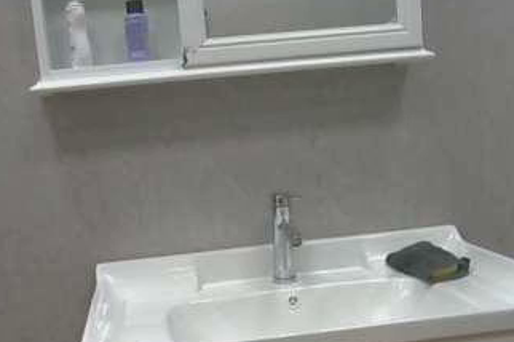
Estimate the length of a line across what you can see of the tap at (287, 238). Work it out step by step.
True size ≈ 17.9 cm
Edge pixels: (287, 194), (287, 282)
Size in pixels = 282 - 194 = 88 px
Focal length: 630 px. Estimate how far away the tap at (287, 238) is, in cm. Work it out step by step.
Depth = focal length * true size / size in pixels = 630 * 17.9 / 88 = 128.1 cm
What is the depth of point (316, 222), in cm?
132.1
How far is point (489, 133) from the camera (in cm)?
132.0
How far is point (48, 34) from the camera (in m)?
1.172
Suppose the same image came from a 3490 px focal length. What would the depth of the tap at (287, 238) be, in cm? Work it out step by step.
Depth = focal length * true size / size in pixels = 3490 * 17.9 / 88 = 709.9 cm
